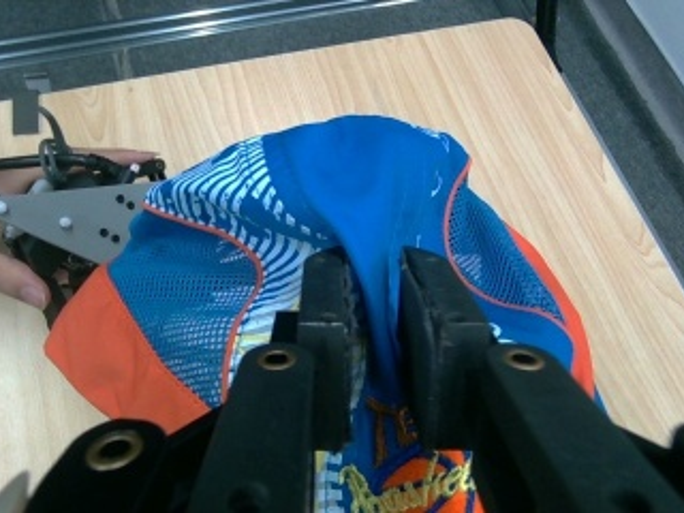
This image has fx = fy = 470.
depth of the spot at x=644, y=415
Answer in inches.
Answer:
16 inches
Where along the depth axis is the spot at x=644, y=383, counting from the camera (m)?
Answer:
0.40 meters
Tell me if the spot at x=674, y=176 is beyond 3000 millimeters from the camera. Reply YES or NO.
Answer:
NO
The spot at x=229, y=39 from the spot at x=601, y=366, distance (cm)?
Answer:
119 centimeters
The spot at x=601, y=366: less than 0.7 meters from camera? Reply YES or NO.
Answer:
YES
